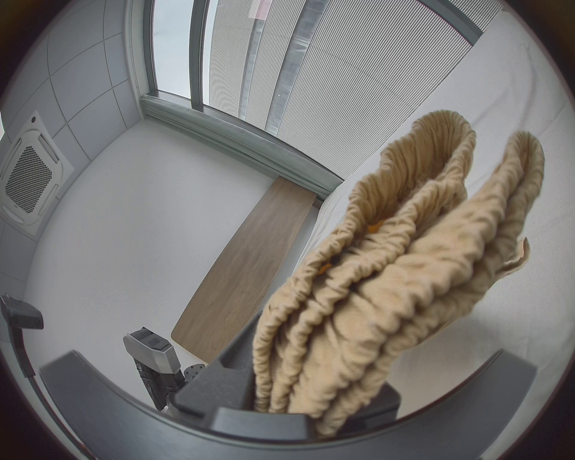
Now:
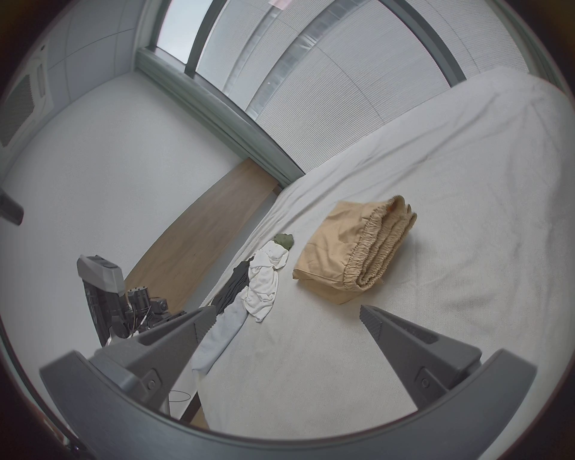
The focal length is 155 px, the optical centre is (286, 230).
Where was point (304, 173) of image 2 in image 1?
[342, 180]
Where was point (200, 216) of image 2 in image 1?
[242, 250]
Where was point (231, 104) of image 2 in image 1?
[247, 127]
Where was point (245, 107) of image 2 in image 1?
[263, 125]
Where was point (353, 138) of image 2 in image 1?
[388, 128]
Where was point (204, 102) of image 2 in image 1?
[220, 132]
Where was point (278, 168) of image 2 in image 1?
[313, 180]
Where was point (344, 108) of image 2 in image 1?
[369, 97]
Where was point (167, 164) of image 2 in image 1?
[199, 202]
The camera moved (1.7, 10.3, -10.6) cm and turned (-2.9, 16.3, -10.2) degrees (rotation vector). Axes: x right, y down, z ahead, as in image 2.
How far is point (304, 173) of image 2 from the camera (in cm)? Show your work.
Same point in image 1: (342, 180)
Lens distortion: small
Without the rotation = (342, 180) rotated by (2.9, -16.3, 10.2) degrees = (304, 181)
Shift in y = 181 - 173 = 8 px, too small to triangulate
Estimated depth ~ 133.1 cm
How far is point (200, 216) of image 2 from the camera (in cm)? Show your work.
Same point in image 1: (242, 250)
Lens distortion: too large to triangulate
Estimated depth ~ 100.7 cm
